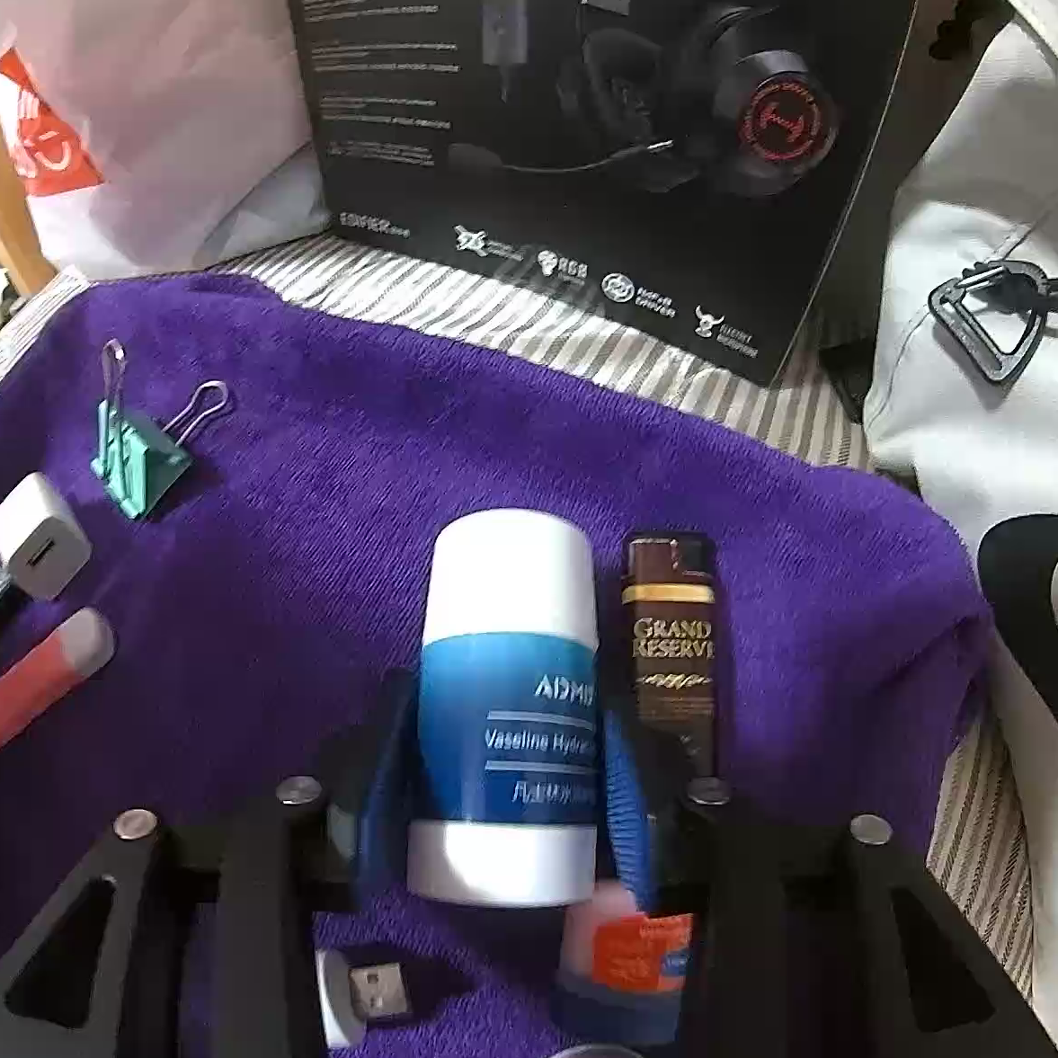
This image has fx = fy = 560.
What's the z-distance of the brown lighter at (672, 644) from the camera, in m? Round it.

0.12 m.

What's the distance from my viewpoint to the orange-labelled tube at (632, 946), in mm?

84 mm.

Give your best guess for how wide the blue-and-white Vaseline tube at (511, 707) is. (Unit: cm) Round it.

3 cm.

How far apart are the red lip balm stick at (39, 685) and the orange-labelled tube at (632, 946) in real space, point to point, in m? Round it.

0.17 m.

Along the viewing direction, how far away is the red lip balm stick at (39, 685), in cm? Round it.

12 cm.

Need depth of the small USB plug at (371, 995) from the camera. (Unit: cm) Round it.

8 cm.

